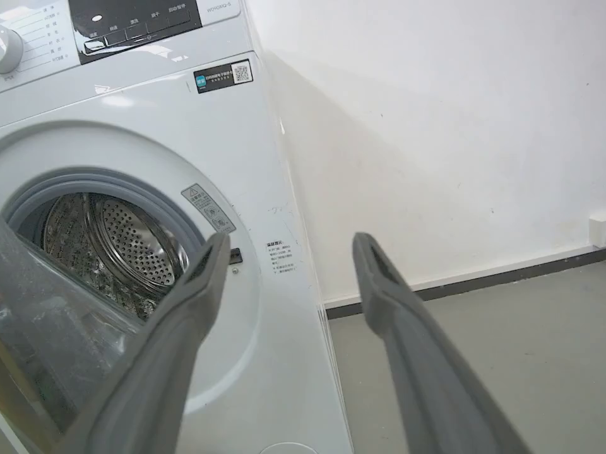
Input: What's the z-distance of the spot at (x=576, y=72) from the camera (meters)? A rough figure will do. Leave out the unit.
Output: 0.80
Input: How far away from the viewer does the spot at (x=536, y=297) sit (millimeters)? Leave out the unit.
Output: 918
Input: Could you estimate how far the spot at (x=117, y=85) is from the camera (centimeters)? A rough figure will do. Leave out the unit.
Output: 36
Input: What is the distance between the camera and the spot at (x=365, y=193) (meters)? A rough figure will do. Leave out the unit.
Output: 0.88
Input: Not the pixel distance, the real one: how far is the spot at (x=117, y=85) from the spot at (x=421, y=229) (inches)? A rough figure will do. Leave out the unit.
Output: 33
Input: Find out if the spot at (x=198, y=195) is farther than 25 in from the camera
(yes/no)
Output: no
